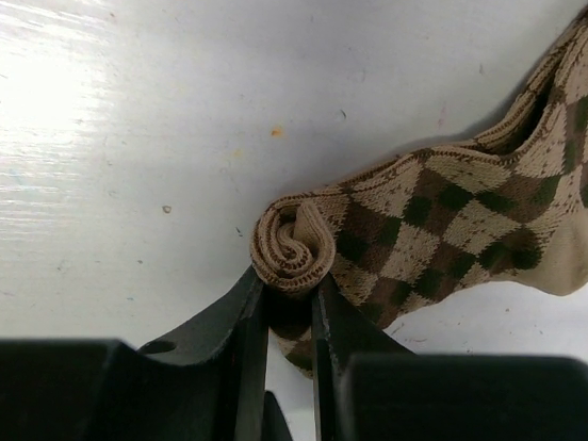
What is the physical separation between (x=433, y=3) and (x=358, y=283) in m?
0.10

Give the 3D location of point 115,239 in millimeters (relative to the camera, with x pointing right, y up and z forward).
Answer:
(-59, -6, 140)

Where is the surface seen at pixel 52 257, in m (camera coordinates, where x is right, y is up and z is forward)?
(-0.079, -0.012, 0.138)

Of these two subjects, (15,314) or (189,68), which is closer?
(189,68)

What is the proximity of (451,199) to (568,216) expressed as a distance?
4.6cm

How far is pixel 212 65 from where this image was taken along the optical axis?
11.7 cm

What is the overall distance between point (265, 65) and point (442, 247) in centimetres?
9.7

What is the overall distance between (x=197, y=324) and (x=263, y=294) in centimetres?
2.7

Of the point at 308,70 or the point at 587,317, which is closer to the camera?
the point at 308,70

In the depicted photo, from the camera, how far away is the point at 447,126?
0.474ft

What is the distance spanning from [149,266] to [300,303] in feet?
0.18

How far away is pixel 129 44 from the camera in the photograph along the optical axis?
11.0 centimetres

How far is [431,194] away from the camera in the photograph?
148 mm

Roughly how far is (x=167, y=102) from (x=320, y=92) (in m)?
0.04

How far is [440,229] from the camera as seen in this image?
0.517ft

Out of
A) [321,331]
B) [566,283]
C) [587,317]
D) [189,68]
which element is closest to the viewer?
[321,331]

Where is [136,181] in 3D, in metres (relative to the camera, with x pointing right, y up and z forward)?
(-0.049, 0.012, 0.130)

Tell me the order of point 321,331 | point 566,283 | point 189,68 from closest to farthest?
point 321,331, point 189,68, point 566,283

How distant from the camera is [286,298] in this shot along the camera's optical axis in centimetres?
12.8

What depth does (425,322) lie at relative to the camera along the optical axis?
0.662 feet

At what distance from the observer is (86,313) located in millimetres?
153

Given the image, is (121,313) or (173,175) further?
(121,313)

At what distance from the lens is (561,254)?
0.16 meters
